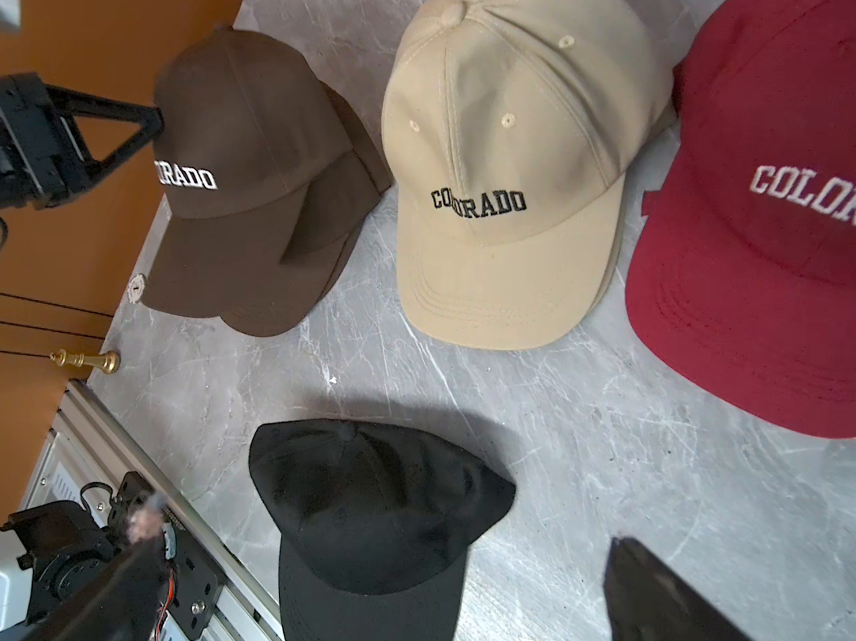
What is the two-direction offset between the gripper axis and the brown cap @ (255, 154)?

left 10.2 centimetres, then up 2.9 centimetres

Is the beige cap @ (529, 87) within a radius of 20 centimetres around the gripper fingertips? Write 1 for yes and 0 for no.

0

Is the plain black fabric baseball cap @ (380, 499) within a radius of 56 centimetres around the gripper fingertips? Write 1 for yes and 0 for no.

1

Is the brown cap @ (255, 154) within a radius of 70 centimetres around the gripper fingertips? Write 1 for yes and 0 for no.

1

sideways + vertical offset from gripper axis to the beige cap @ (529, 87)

right 8.9 centimetres, then up 7.6 centimetres

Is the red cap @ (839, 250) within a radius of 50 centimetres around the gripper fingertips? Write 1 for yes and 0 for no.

1

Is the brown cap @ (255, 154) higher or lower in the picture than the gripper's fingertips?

higher

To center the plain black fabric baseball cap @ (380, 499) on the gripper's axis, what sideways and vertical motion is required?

left 0.3 centimetres, then down 16.3 centimetres

